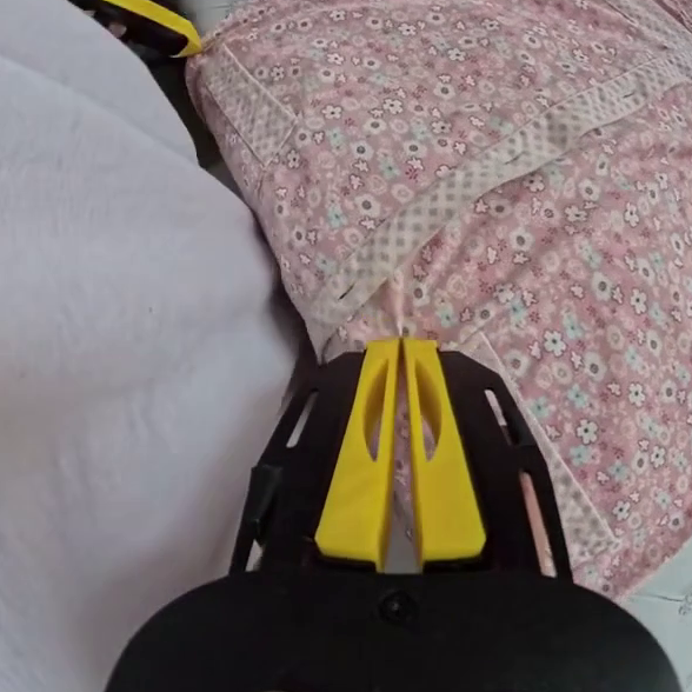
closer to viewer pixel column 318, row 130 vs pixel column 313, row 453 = pixel column 313, row 453
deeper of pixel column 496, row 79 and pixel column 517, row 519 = pixel column 496, row 79
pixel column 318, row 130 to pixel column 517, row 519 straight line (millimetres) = 212
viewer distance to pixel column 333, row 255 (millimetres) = 174
